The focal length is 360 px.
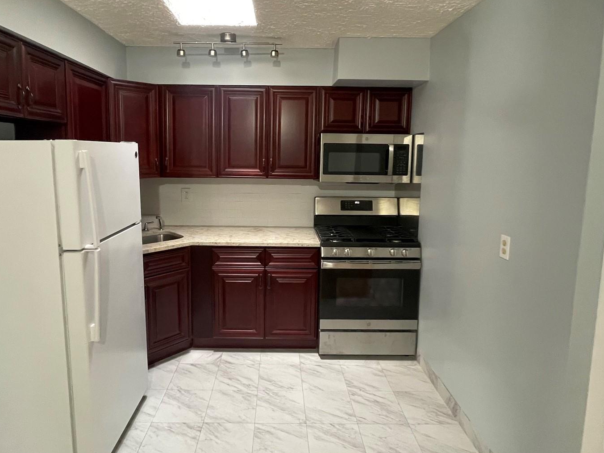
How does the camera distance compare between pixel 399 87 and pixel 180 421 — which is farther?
pixel 399 87

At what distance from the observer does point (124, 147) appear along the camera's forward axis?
75.5 inches

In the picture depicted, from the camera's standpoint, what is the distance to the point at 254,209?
3.42 metres

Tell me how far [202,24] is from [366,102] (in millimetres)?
1439

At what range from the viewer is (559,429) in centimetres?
156

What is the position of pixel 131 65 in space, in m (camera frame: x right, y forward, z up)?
(-1.47, 2.91, 1.39)

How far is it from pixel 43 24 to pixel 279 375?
8.74ft

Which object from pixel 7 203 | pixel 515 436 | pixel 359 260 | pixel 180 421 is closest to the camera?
pixel 7 203

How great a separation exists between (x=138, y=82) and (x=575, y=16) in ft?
9.14

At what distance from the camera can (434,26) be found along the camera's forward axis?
240cm

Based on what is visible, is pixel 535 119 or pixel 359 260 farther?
pixel 359 260

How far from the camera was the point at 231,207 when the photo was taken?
340 centimetres

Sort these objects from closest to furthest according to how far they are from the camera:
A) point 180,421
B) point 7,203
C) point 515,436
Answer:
1. point 7,203
2. point 515,436
3. point 180,421

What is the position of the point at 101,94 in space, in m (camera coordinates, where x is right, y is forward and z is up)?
(-1.46, 2.46, 0.96)

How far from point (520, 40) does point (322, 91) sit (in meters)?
1.61

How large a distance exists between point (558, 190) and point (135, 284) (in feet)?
7.06

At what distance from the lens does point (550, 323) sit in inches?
62.0

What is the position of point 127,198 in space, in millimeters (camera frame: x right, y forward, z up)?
(-987, 1973, 166)

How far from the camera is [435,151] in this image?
2.65m

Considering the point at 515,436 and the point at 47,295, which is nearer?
the point at 47,295

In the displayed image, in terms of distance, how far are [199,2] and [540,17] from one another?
1.81 meters

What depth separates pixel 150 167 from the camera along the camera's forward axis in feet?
9.55

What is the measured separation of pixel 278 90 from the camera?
2977 millimetres
